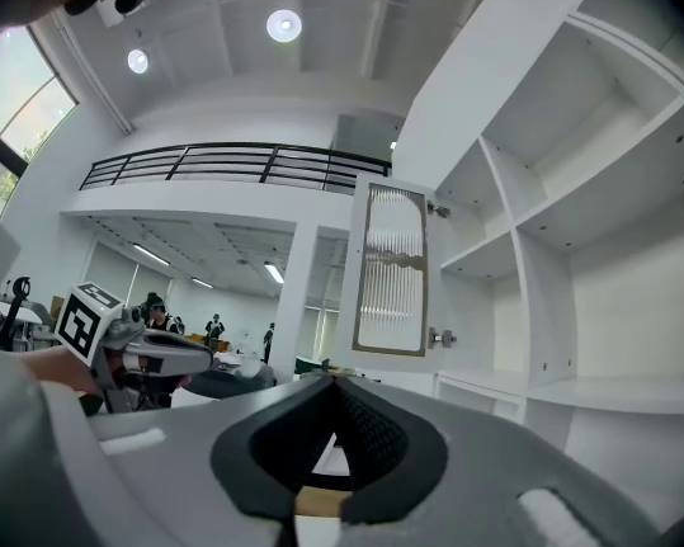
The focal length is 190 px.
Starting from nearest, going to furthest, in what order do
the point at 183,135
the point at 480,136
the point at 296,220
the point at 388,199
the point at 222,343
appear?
the point at 480,136
the point at 388,199
the point at 296,220
the point at 183,135
the point at 222,343

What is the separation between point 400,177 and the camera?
6.092 feet

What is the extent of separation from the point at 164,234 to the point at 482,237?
14.626 feet

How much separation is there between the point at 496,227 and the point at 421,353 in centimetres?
54.2

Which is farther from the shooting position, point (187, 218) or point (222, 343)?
point (222, 343)

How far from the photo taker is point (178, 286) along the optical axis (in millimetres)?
5036

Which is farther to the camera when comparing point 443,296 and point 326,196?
point 326,196

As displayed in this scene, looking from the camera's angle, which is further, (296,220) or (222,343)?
(222,343)

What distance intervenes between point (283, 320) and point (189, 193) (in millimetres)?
1849

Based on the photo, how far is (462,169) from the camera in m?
0.54

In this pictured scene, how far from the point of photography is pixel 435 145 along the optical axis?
1.12 metres

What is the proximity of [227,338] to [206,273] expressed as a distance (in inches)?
79.89

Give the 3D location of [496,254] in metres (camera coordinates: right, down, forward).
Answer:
(0.398, -0.054, 0.421)

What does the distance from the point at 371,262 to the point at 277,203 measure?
1.65 metres

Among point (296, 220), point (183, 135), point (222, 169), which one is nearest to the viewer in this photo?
point (296, 220)

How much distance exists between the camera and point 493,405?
0.45 metres

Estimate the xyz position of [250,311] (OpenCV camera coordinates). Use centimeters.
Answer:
(-271.8, 111.3, 529.0)

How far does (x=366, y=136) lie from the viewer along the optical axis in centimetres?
326.2

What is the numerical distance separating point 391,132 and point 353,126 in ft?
2.33

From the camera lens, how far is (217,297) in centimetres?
520.7

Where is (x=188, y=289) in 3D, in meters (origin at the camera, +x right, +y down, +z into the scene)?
(-4.860, 0.462, 5.076)

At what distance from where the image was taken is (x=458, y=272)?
1.864 ft

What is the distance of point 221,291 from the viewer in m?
5.27
